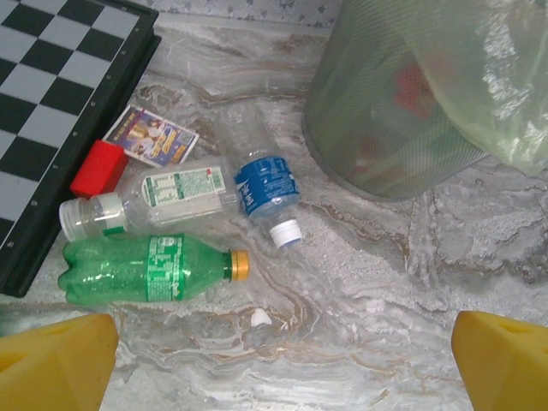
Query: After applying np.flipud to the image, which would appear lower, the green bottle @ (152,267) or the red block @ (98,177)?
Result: the red block
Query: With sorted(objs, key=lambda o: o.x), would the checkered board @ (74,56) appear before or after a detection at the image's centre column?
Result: before
